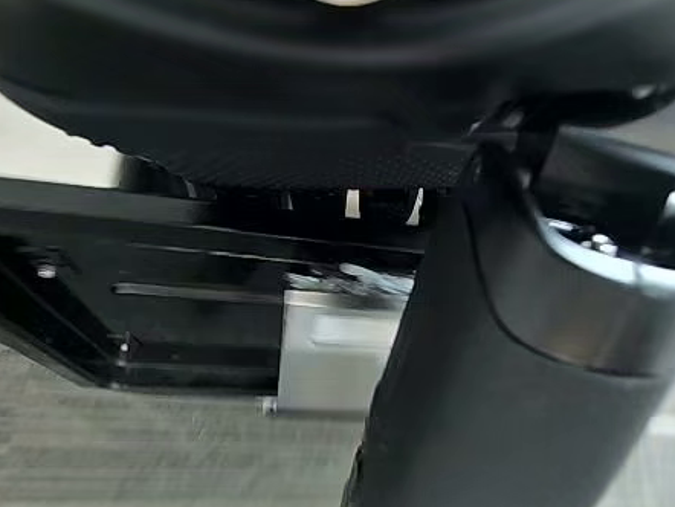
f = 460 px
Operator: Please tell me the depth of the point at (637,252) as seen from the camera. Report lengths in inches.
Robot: 2.0
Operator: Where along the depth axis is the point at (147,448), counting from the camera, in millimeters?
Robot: 654
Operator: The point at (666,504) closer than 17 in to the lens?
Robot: no
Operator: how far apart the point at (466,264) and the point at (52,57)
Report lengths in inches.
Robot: 1.9
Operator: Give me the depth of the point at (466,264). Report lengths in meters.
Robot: 0.055
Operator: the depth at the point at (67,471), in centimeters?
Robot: 63.1
